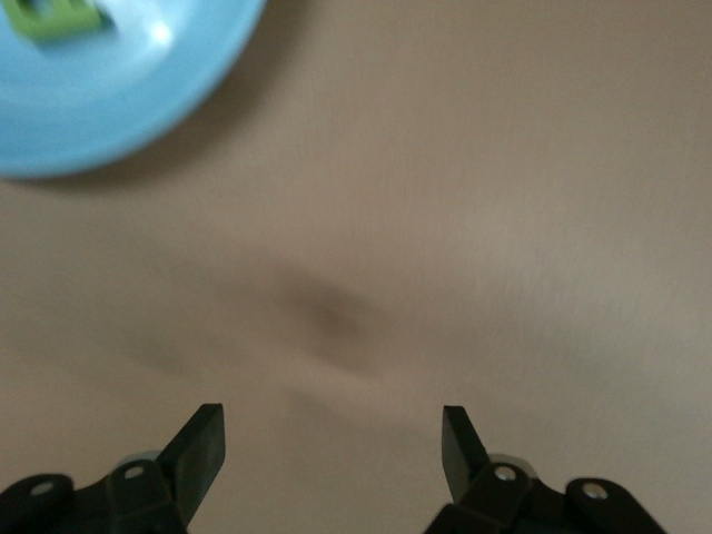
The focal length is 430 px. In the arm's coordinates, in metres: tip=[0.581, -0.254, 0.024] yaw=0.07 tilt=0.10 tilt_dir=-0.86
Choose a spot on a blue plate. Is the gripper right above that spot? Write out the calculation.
Blue plate: at (87, 99)
Going straight down, the gripper lands at: (332, 395)
Error right in the picture ≈ -0.086 m
Error up in the picture ≈ 0.127 m
Picture right, in the arm's axes = (cos(yaw), sin(yaw)) = (cos(0.07), sin(0.07)) = (0.998, 0.070)
Picture up, in the arm's axes = (-sin(yaw), cos(yaw)) = (-0.070, 0.998)
Move = error right × picture right + error up × picture up = -0.086 × (0.998, 0.070) + 0.127 × (-0.070, 0.998) = (-0.095, 0.121) m
New position = tip + move = (0.581, -0.254) + (-0.095, 0.121) = (0.486, -0.133) m
Distance to move = √((-0.095)² + 0.121²) = 0.154 m
Lined up (within 0.02 m)? 0.154 ≥ 0.02, so no
